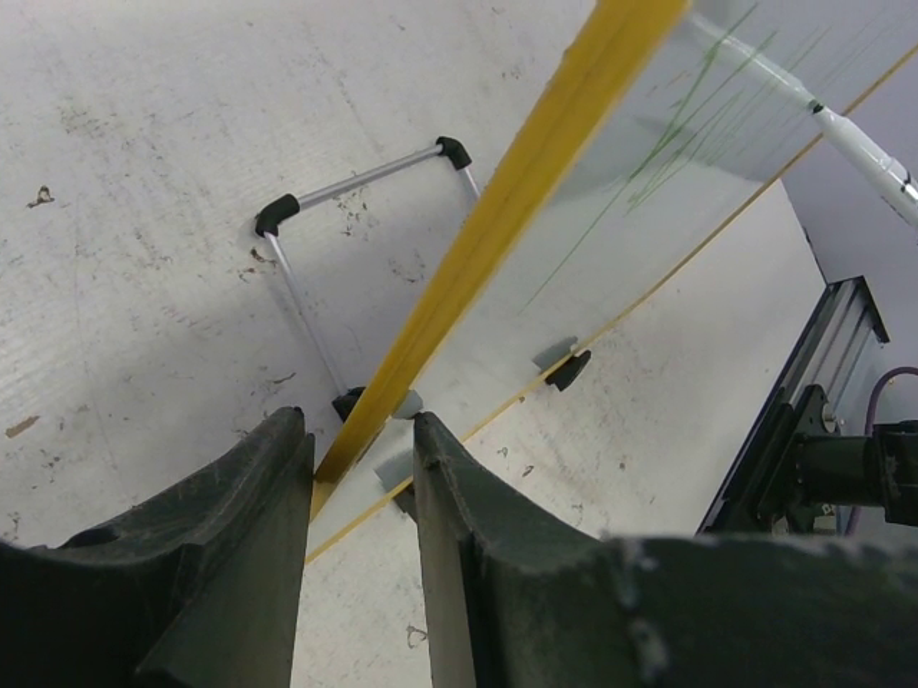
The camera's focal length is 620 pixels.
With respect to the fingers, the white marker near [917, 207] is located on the right.
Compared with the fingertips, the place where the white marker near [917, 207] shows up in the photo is higher.
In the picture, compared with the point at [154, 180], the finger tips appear lower.
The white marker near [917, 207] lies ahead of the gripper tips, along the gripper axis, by 9.1 centimetres.
